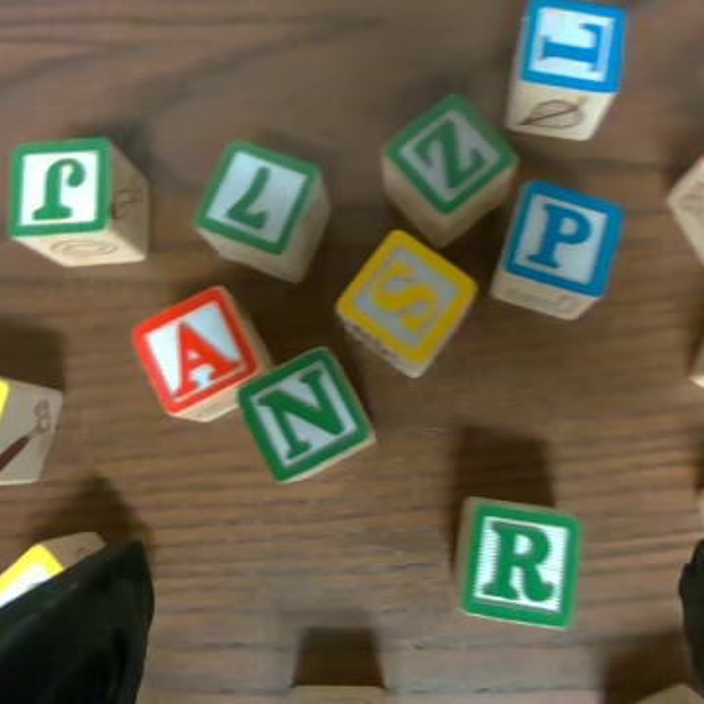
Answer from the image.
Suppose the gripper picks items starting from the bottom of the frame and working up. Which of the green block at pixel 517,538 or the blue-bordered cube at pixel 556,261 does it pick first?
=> The green block.
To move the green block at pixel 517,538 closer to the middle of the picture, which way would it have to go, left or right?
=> Left.
